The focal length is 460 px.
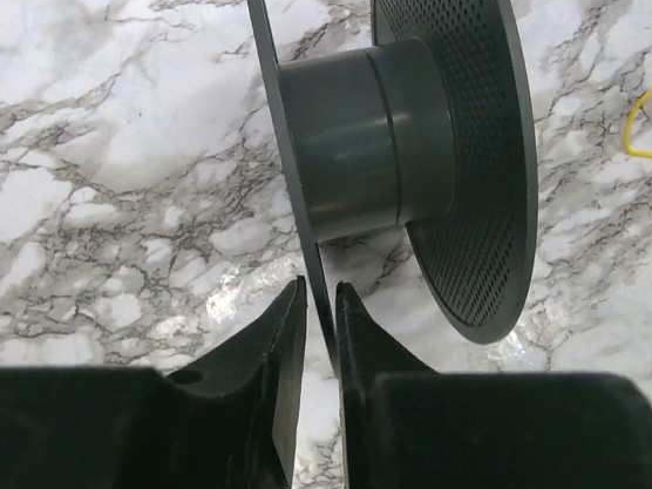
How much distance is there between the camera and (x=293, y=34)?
31.7 cm

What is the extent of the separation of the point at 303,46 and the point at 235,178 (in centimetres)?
10.4

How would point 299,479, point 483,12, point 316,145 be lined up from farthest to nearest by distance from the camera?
point 299,479, point 316,145, point 483,12

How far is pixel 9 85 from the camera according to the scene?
31.4cm

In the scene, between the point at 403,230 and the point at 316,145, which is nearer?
the point at 316,145

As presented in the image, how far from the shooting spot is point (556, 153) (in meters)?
0.313

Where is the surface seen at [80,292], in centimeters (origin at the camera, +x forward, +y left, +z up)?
(30.7, 16.2, -3.2)

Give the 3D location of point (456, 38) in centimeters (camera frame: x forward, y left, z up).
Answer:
(14.8, -4.3, 6.8)

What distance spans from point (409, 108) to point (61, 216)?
0.830 ft

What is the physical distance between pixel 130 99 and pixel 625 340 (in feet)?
1.237

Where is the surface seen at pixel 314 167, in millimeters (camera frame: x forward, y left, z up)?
(173, 4, 29)

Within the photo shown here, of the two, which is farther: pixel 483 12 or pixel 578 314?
pixel 578 314

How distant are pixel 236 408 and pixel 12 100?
347mm

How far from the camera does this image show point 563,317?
0.307m

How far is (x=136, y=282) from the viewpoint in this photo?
30.8 cm

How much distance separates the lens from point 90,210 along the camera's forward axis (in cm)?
31.0

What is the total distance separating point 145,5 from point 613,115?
33.8cm

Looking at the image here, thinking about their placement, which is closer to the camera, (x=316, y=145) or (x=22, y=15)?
(x=316, y=145)

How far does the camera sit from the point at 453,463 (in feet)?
0.099

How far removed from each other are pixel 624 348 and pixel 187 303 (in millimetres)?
298

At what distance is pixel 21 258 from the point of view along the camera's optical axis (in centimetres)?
30.8

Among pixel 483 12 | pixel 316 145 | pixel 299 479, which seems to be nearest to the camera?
pixel 483 12

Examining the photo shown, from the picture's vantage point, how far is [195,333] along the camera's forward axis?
306mm
